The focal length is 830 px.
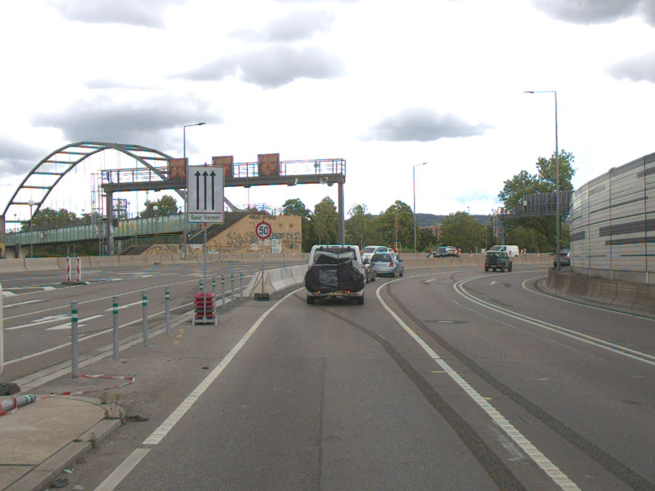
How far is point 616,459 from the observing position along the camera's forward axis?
6497 mm

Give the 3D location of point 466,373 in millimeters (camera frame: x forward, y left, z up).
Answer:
(11553, -1954, -1707)

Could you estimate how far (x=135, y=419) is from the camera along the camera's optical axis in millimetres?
7918

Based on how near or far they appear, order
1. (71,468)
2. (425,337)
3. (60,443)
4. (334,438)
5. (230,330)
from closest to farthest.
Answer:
(71,468) → (60,443) → (334,438) → (425,337) → (230,330)

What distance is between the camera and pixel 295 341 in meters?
15.8

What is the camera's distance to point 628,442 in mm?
7161

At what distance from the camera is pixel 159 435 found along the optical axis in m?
7.31

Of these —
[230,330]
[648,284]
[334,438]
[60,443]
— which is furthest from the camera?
[648,284]

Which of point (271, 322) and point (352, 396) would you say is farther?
point (271, 322)

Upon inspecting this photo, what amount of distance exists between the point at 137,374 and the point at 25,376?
150cm

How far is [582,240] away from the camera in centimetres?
4271

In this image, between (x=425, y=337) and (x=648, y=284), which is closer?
(x=425, y=337)

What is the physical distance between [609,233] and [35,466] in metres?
32.6

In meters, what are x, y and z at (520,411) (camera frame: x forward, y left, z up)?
(8.57, -2.01, -1.65)

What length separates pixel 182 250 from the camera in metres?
69.2

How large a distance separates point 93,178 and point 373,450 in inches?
2299

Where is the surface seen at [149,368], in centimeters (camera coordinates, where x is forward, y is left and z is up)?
(1201, 257, -169)

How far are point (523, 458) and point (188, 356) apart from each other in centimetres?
779

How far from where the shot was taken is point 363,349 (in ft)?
47.3

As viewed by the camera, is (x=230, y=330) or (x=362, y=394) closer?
(x=362, y=394)

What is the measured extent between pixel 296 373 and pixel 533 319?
12.2 meters

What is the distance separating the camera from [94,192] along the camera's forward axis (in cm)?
6204

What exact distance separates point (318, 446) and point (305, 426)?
0.71 metres
